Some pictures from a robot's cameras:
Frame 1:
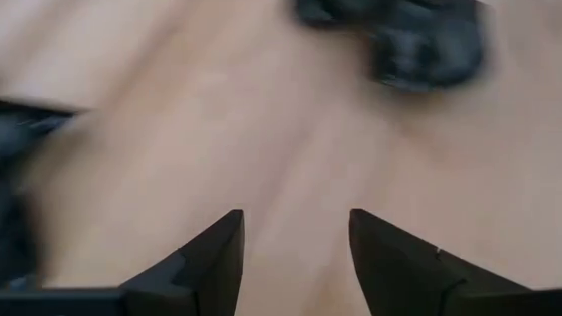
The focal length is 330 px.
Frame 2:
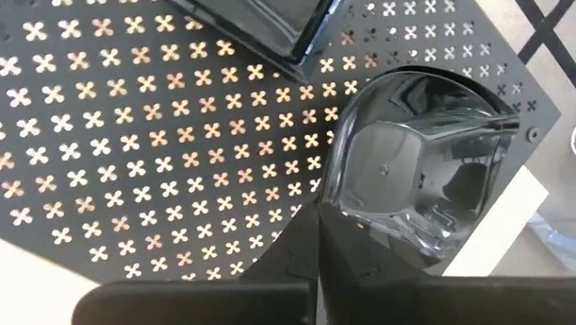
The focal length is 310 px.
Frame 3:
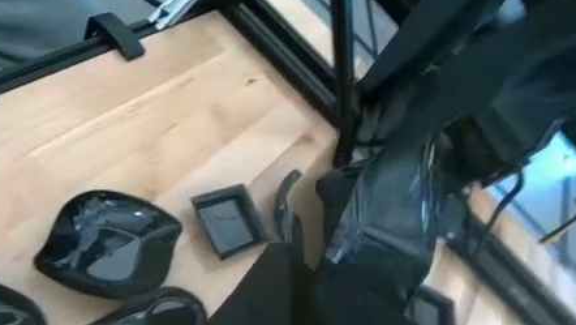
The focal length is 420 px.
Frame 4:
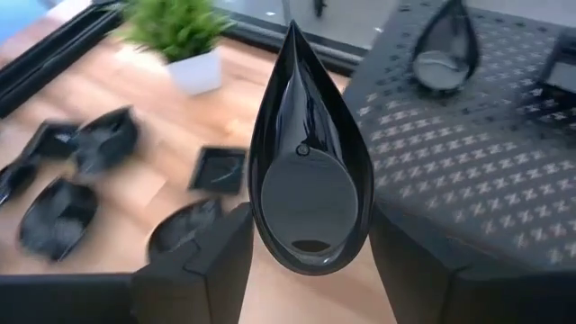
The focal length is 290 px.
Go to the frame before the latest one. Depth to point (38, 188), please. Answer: approximately 30.7 cm
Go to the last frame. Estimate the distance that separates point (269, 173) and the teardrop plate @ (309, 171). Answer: approximately 1.4 cm
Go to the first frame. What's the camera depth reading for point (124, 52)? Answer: approximately 23.2 cm
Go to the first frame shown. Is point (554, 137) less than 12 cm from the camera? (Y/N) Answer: N
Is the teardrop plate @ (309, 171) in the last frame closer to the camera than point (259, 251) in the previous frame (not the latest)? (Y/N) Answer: Y
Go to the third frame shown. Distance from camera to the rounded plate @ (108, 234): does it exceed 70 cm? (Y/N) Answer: N
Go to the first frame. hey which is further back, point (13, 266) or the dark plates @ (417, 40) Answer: the dark plates @ (417, 40)
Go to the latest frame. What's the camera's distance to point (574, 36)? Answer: approximately 21.9 cm
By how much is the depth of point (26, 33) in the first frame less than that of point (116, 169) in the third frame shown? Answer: 12.3 cm
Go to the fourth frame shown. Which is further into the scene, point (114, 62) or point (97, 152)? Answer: point (114, 62)
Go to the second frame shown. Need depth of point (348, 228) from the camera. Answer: approximately 8.3 cm
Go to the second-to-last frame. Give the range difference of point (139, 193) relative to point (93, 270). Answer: approximately 7.5 cm
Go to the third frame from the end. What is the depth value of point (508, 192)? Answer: approximately 36.4 cm
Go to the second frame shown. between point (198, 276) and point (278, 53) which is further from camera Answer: point (198, 276)
